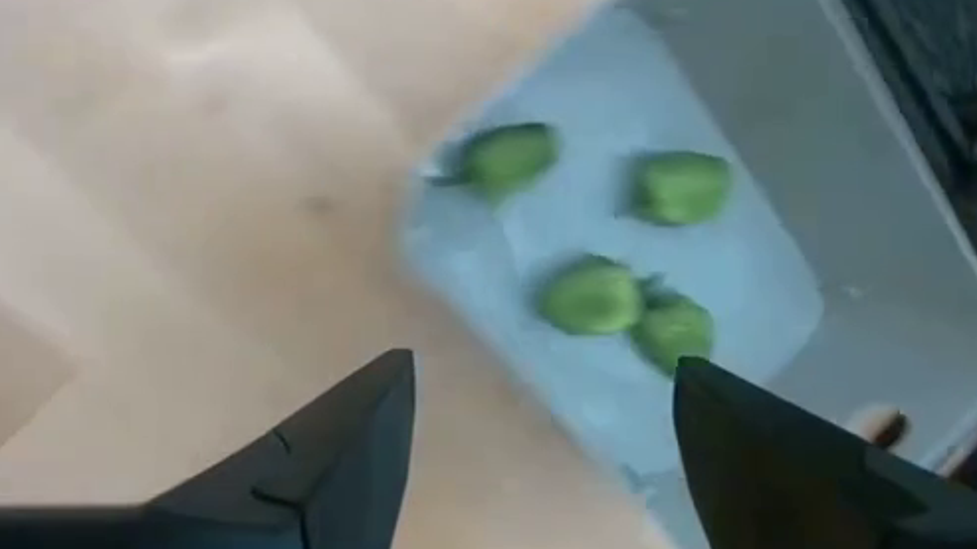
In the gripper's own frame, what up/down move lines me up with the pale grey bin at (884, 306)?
Move the gripper 2.1 inches down.
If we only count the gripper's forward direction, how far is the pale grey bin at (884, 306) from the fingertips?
Estimated 5.9 inches.
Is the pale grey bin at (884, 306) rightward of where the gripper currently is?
Yes
